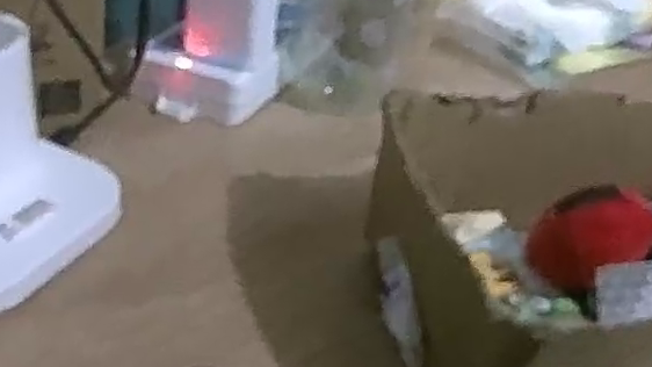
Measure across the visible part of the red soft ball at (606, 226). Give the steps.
True size: about 4.9 cm
Endpoints: (535, 274), (650, 198)
Size in the image = sqrt((650 - 535)^2 + (274 - 198)^2) = 138 px
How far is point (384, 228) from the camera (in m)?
0.257
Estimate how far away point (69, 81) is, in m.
0.320
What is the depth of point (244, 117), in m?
0.369
